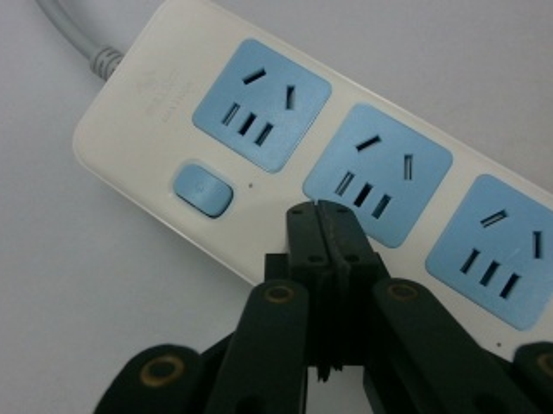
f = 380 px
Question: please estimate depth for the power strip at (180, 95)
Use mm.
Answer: It's roughly 123 millimetres from the lens.

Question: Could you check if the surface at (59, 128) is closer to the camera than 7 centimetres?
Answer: no

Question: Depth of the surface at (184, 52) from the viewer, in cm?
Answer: About 12.5 centimetres from the camera.

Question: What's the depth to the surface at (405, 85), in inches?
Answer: The camera is 5.7 inches from the surface at (405, 85).

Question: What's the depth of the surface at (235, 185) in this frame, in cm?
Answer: Around 11.7 centimetres.

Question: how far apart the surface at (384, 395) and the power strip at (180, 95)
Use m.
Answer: It comes to 0.103 metres.

